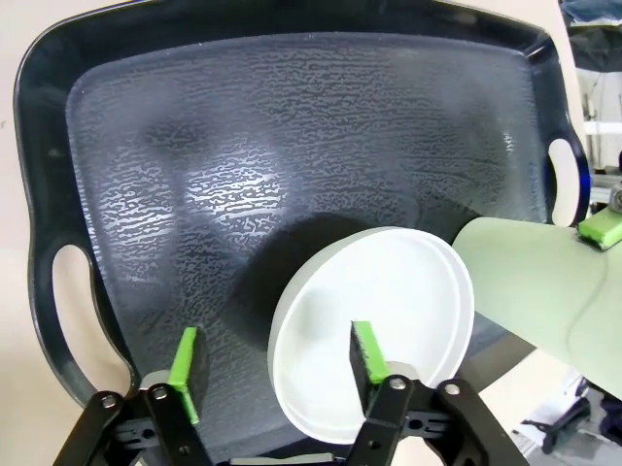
Question: Find the distance between point (x=580, y=320) and the camera.
Answer: Around 12.6 cm

Question: I'd like the distance from the camera to the tray seen at (x=292, y=146).
Answer: Around 18.3 cm

Question: Between point (x=386, y=291) and point (x=127, y=83), which is at greater depth?
Answer: Point (x=386, y=291)

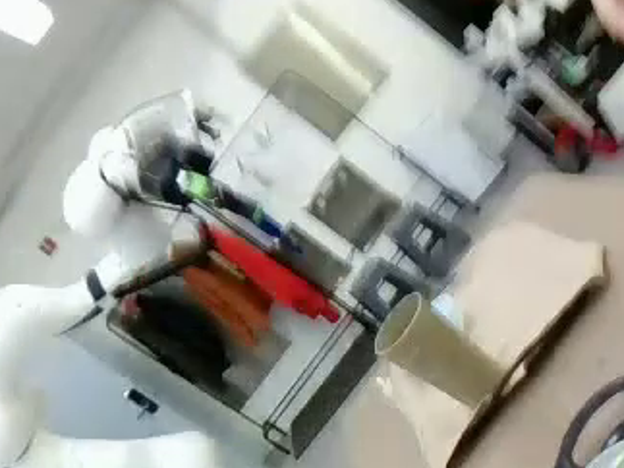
Question: Find the distance between point (x=538, y=198) and the camera.
Answer: Around 115.7 cm

Question: I'd like the distance from the camera to point (x=236, y=246).
Answer: Around 430.8 cm

Question: Between point (x=337, y=55) and point (x=393, y=321), which is at greater depth?
Answer: Point (x=337, y=55)

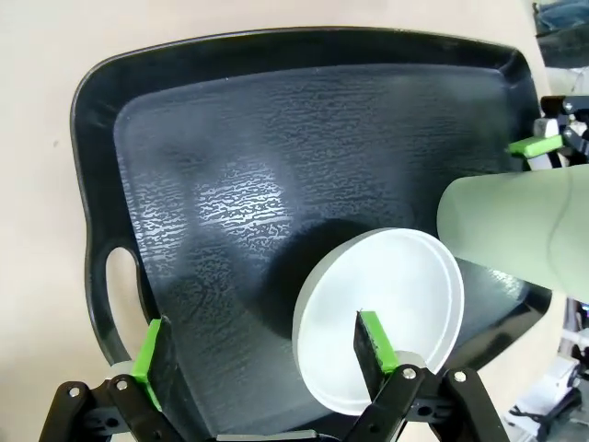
Question: Find the distance between point (x=94, y=428) and the camera.
Answer: Around 8.3 cm

Question: I'd like the distance from the camera to point (x=435, y=226).
Answer: Around 24.8 cm

Question: Between point (x=255, y=180) and point (x=113, y=91), which is at greater depth?
Answer: Point (x=255, y=180)

